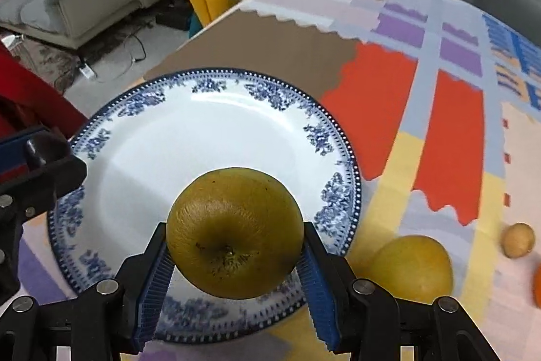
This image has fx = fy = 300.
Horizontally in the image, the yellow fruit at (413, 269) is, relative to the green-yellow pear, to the right.
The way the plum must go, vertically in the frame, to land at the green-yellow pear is down.
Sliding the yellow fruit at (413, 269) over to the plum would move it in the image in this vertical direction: up.
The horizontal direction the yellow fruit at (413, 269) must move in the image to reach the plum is left.
